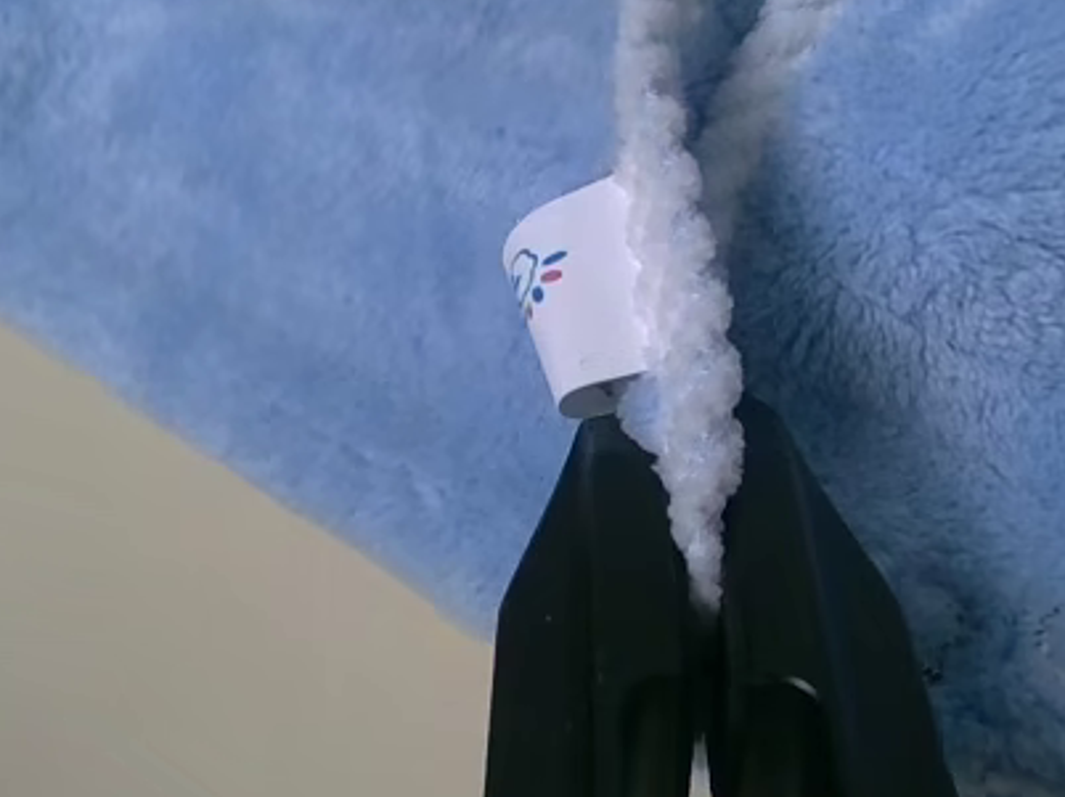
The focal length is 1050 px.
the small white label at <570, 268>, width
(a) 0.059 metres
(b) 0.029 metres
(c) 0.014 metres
c
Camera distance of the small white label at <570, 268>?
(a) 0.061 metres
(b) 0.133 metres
b
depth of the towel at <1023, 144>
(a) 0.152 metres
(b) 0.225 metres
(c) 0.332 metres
a
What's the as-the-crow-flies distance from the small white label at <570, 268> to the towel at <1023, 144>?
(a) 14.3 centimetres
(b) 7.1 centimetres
b
